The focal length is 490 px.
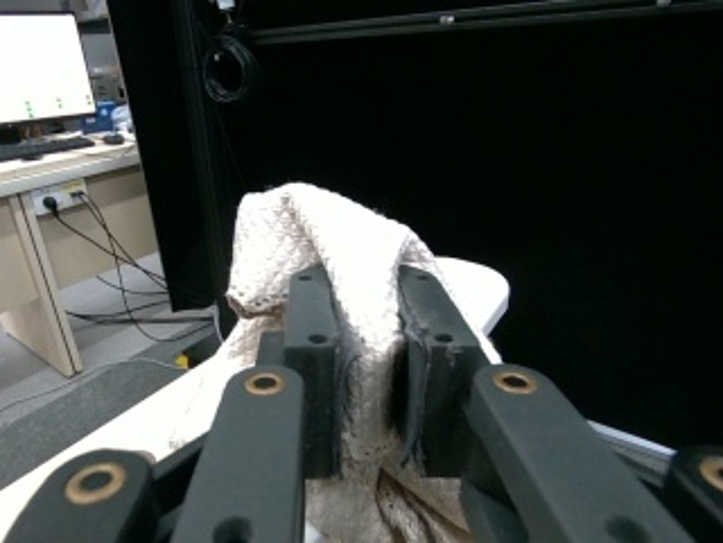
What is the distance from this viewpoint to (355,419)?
8.9cm

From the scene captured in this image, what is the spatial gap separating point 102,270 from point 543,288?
1.433m

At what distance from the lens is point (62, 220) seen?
1.512m

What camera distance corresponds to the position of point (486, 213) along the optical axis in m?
1.133

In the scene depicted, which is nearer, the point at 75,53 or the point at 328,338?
the point at 328,338

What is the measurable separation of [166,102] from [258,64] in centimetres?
31.1

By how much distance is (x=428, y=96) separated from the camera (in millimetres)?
1110

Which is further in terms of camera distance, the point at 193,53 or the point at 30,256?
the point at 30,256

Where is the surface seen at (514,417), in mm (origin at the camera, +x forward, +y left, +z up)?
(65, -20, -19)

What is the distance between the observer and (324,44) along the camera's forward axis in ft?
3.916

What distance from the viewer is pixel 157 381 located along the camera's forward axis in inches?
65.19

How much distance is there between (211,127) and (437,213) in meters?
0.721

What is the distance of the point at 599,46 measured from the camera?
0.911 metres

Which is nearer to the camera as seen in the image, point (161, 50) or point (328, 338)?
point (328, 338)

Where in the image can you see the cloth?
[328, 243]

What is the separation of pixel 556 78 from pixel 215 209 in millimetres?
1007

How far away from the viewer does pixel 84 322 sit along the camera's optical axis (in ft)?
6.603

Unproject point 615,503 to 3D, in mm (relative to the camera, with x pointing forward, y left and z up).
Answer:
(52, -26, -24)
